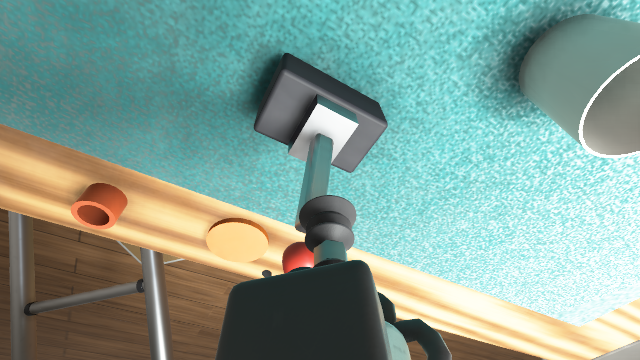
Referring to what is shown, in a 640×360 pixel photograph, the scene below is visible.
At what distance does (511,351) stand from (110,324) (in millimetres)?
2934

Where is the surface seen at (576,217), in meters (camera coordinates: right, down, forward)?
(0.331, 0.048, 0.400)

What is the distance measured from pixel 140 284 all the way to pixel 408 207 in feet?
2.487

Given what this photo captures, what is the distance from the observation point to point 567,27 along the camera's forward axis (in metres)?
0.243

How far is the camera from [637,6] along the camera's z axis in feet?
0.815

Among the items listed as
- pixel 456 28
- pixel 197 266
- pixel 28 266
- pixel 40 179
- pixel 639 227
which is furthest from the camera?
pixel 197 266

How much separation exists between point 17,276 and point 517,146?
1.233m

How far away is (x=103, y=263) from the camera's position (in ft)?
5.265

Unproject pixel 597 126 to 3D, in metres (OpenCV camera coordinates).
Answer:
(0.231, -0.044, 0.258)

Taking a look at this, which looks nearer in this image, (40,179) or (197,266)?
(40,179)

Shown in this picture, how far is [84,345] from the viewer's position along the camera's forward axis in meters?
2.146

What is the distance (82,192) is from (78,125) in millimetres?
99

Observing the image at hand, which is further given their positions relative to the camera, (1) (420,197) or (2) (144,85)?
(1) (420,197)

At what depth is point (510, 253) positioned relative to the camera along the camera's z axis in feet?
1.451

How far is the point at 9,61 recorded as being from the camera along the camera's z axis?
0.843 feet

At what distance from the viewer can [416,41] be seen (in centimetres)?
25.9

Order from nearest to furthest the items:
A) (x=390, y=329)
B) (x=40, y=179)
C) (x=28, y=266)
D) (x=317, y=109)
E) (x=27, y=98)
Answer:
(x=390, y=329) → (x=317, y=109) → (x=27, y=98) → (x=40, y=179) → (x=28, y=266)

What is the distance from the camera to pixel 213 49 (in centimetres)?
25.7

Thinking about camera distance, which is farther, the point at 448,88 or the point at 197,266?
the point at 197,266

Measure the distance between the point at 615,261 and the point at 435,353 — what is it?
1.860ft

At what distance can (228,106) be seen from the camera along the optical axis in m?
0.289

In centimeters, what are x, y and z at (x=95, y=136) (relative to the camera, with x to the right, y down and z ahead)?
(-21.9, -4.2, 30.3)

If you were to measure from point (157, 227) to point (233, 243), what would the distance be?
0.097 m
